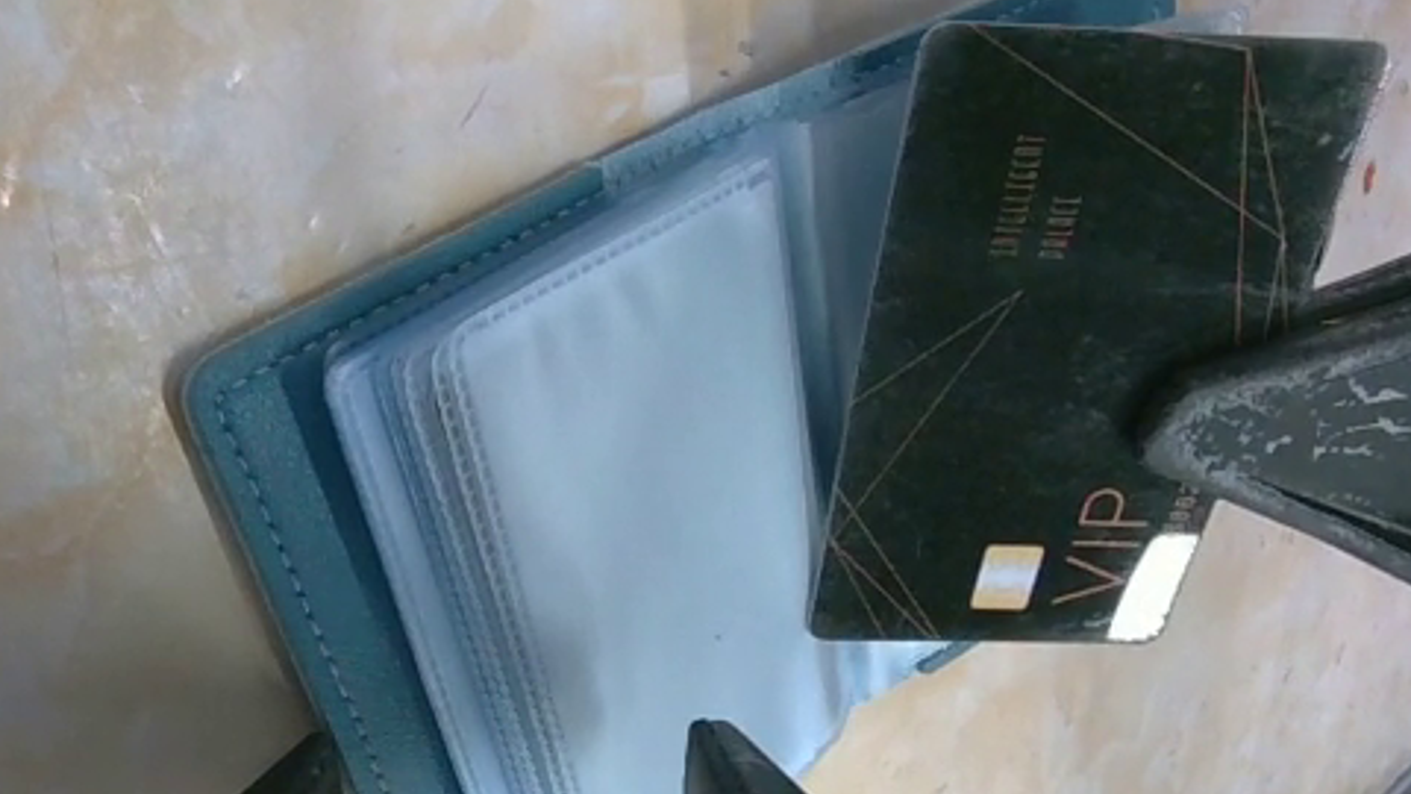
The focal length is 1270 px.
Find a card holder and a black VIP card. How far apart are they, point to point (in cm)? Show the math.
Card holder: at (251, 389), depth ≈ 12.9 cm
Black VIP card: at (1124, 154), depth ≈ 15.1 cm
Difference across the image ≈ 10.5 cm
Depth difference = 15.1 - 12.9 = 2.2 cm
Straight-line distance = √(difference across the image² + depth difference²) = √(10.5² + 2.2²) = 10.7 cm
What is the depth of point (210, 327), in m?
0.129
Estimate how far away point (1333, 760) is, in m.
0.407
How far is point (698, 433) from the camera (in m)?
0.159
